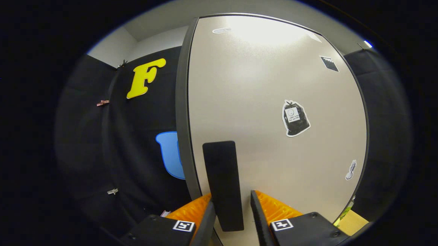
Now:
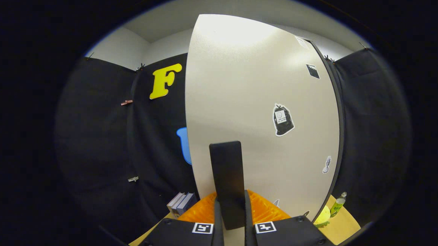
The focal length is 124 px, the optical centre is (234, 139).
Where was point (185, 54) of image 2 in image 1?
[169, 50]
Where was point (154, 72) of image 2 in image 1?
[134, 69]
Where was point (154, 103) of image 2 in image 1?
[131, 104]
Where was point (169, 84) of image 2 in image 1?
[149, 81]
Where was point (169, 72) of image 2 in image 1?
[152, 67]
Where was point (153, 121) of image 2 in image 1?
[130, 124]
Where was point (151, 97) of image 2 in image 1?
[128, 96]
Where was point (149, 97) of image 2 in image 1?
[127, 96]
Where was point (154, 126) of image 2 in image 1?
[130, 129]
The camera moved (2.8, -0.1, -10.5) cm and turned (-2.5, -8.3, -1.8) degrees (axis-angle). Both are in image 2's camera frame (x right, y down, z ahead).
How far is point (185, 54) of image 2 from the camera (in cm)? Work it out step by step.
Same point in image 1: (169, 50)
Lens distortion: too large to triangulate
Estimated depth ≈ 69.1 cm
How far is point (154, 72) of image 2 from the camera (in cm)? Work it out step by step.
Same point in image 1: (134, 69)
Lens distortion: too large to triangulate
Estimated depth ≈ 69.3 cm
